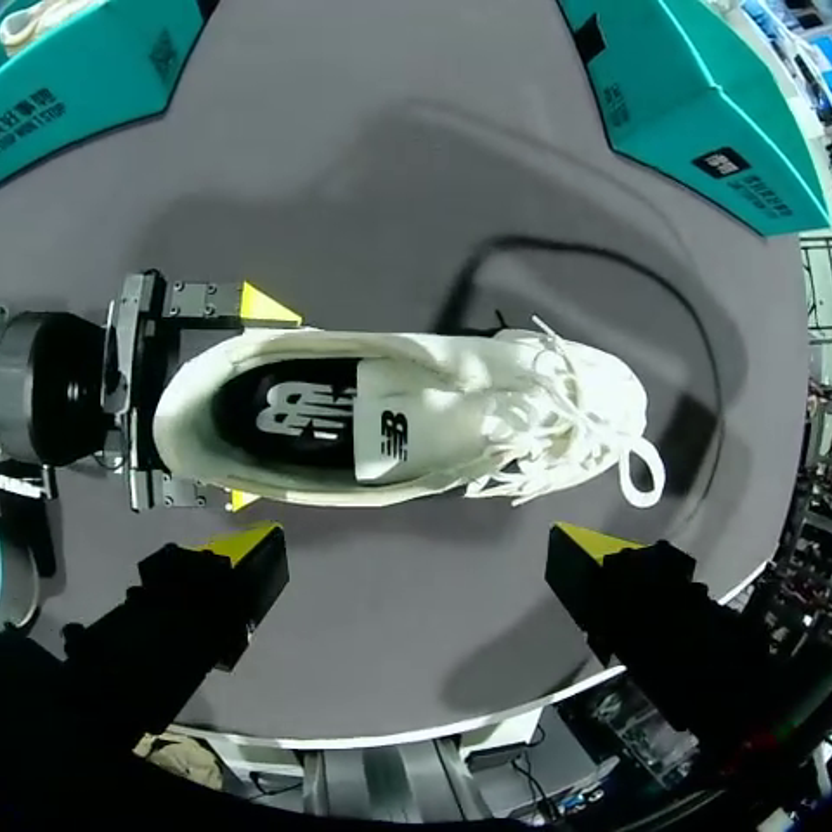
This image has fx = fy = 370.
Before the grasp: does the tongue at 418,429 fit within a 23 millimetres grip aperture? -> No.
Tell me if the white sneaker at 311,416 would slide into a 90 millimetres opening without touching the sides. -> Yes.
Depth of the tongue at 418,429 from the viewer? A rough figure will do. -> 157 millimetres.
